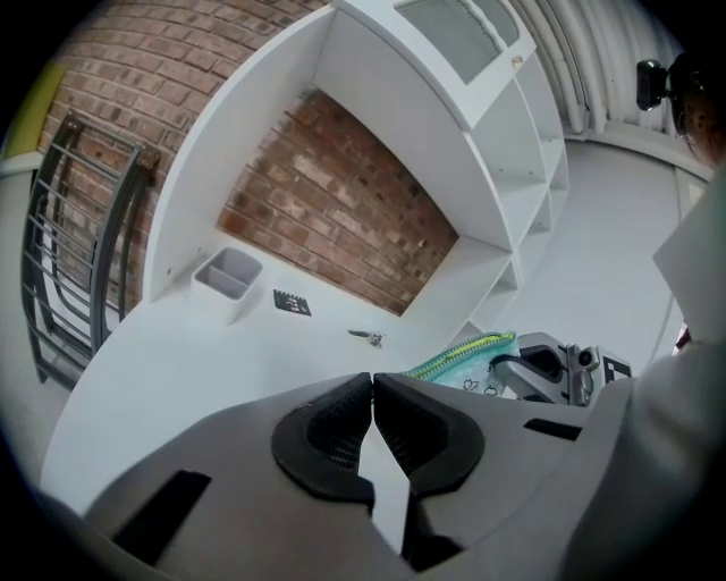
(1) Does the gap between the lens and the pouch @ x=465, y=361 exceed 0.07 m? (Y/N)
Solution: Y
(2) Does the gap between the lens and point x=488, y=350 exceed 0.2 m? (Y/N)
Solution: N
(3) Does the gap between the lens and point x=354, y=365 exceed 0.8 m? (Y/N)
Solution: N
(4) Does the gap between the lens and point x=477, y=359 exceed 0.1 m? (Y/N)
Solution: Y
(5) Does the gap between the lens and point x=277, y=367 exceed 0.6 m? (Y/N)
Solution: N
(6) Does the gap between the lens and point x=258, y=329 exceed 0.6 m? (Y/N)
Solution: N
